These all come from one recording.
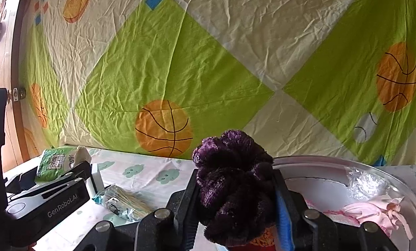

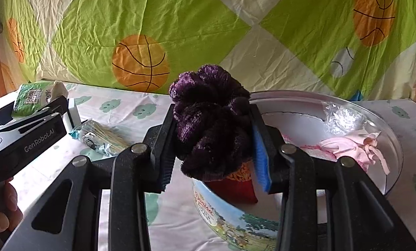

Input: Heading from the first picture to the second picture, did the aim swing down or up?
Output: Down
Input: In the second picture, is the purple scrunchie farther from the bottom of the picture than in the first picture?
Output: Yes
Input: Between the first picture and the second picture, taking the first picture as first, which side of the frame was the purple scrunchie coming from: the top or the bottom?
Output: The bottom
